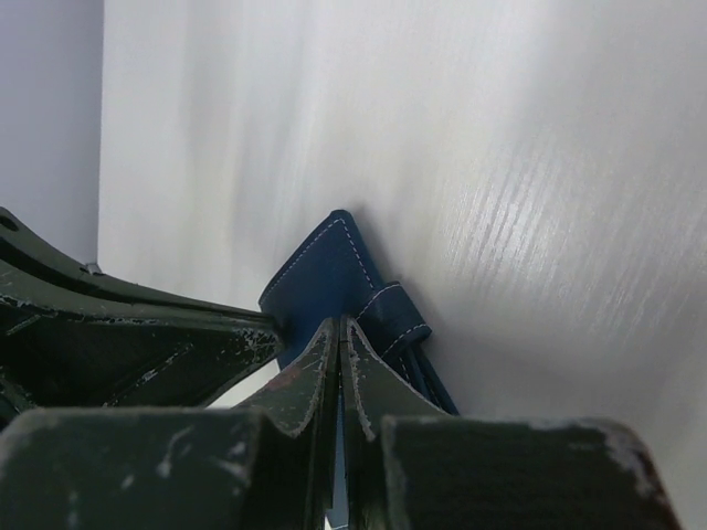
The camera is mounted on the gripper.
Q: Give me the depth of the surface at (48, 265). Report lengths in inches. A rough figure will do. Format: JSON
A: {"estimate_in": 6}
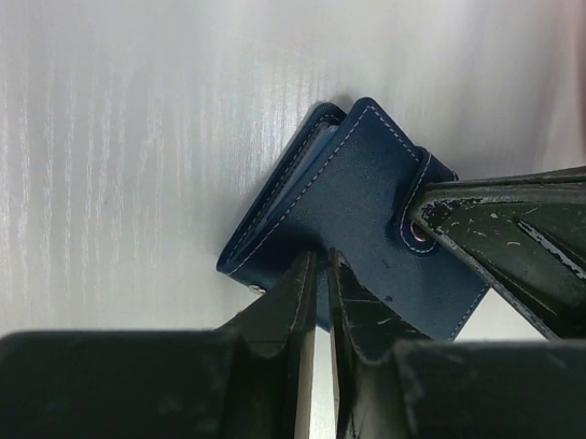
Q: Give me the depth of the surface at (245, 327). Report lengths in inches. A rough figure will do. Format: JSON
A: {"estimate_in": 3}
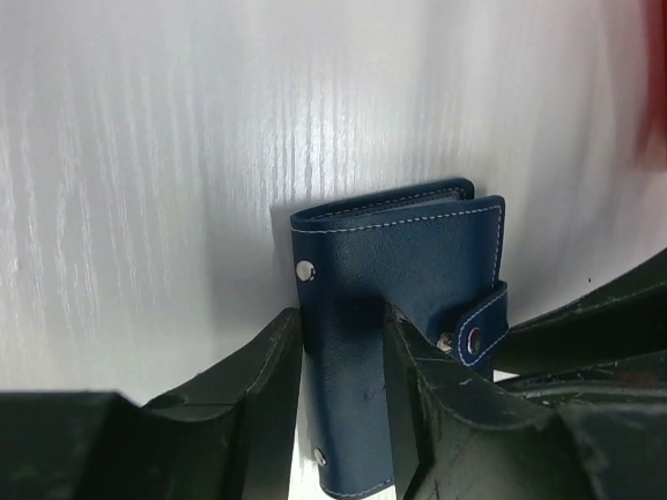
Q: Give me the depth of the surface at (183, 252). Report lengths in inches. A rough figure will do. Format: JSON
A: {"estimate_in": 5}
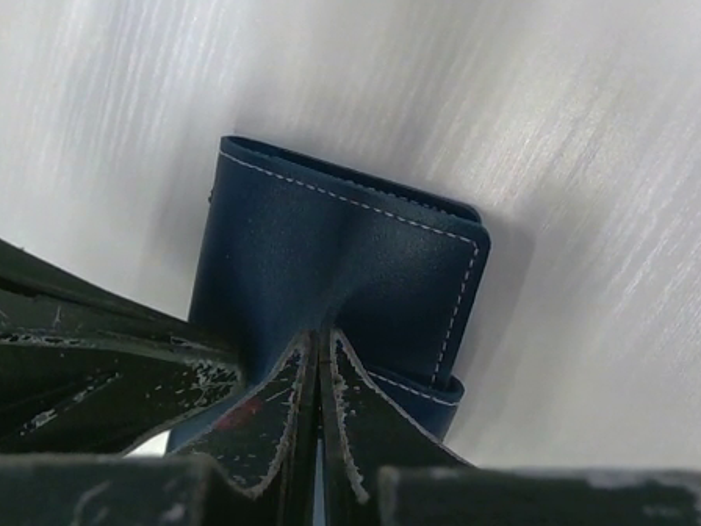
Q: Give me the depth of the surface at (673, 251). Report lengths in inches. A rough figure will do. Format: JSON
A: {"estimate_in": 5}
